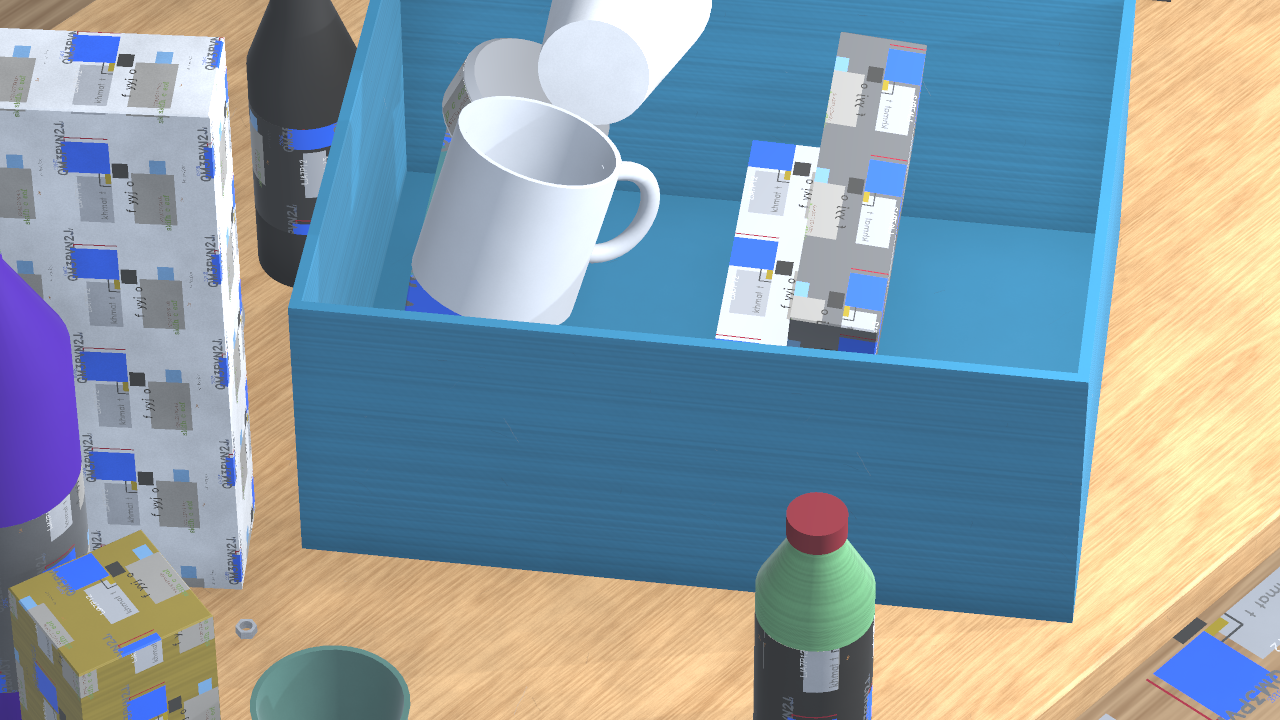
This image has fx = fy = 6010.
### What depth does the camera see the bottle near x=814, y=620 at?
approx. 9.6 feet

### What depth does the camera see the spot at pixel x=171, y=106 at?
approx. 9.4 feet

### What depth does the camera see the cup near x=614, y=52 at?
approx. 10.2 feet

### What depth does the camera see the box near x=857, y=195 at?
approx. 10.0 feet

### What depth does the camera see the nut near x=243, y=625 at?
approx. 10.1 feet

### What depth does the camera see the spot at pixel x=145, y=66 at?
approx. 9.5 feet

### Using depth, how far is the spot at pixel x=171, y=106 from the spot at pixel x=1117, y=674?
approx. 1.9 feet

